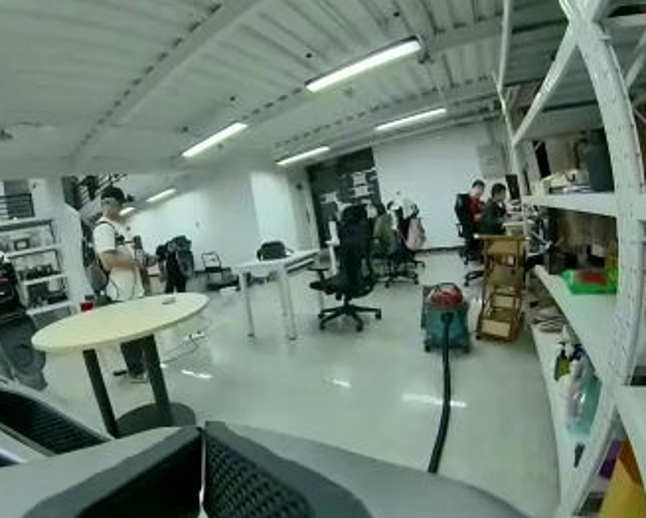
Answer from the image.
Question: Estimate the camera's range to the hose at [443, 428]. I need it in feet. A rough figure will do.
Answer: 5 ft

Question: For this image, determine the depth of the surface at [259, 62]. I need it in feet. A rough figure will do.
Answer: 10 ft

Question: Please compare the surface at [315, 380] and the surface at [247, 182] and say which is nearer to the camera.
Answer: the surface at [315, 380]

Question: The hose at [443, 428] and the surface at [315, 380]: distance, in feet? A rough figure will do.
Answer: 3 ft

Question: Out of the surface at [344, 186] and the surface at [463, 285], which one is the farther away?
Answer: the surface at [344, 186]

Question: How far is the surface at [56, 72] from me, looking through this camera, in feet? A rough figure will do.
Answer: 6 ft

Question: Say the depth of the surface at [340, 289]. I need it in feet. A rough figure will do.
Answer: 10 ft

